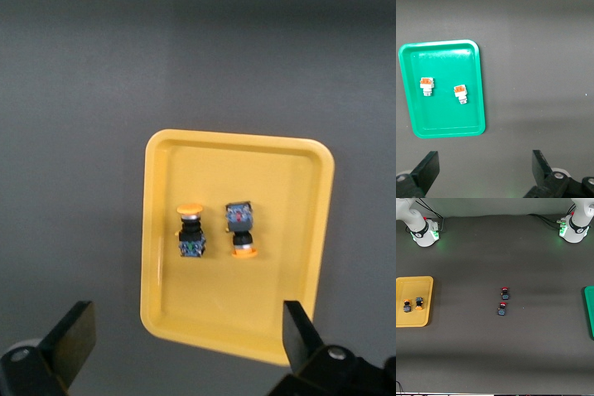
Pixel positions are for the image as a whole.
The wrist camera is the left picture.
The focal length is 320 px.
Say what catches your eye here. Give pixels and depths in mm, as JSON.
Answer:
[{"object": "yellow tray", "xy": [301, 249], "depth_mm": 466}]

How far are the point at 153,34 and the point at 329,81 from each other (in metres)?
0.27

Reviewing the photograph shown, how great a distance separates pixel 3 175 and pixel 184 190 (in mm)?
357

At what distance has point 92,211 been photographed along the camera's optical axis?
0.56 metres

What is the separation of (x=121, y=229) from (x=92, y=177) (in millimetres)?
101

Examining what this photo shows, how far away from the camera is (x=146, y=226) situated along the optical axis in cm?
49.7

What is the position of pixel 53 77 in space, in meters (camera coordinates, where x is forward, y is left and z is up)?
(0.541, 0.243, 0.203)

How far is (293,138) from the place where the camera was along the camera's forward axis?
425 mm

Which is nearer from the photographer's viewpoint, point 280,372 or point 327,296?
point 327,296

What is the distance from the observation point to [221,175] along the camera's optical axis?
0.48 meters

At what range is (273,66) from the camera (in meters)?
0.44

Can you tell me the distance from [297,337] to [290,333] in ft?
0.04

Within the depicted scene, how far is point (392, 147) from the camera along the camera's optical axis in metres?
0.42

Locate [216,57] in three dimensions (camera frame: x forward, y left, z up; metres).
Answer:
(0.463, -0.027, 0.203)

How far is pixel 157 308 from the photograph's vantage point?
1.766 feet

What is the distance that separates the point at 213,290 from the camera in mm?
514

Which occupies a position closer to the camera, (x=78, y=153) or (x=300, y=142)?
(x=300, y=142)

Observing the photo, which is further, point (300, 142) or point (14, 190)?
point (14, 190)
